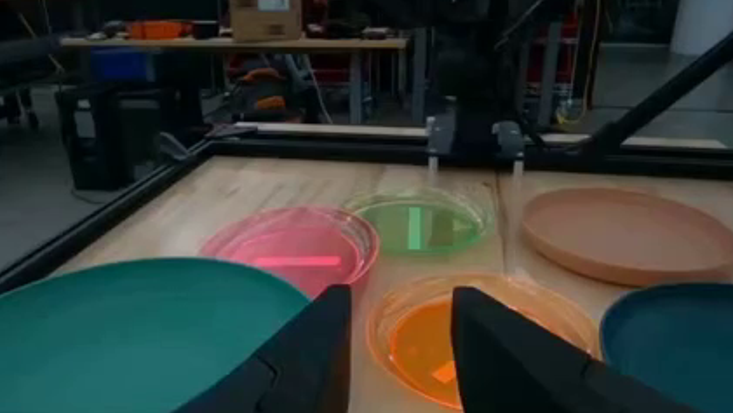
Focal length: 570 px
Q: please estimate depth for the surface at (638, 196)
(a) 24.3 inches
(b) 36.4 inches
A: a
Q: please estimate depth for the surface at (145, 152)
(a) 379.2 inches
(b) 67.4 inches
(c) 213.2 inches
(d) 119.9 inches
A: d
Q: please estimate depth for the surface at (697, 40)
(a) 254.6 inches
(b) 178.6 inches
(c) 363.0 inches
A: b
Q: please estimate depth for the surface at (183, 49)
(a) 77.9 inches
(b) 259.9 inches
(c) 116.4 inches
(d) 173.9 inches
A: c
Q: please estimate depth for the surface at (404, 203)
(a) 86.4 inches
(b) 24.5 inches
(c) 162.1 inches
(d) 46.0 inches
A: b
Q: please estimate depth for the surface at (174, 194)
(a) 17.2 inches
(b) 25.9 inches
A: b
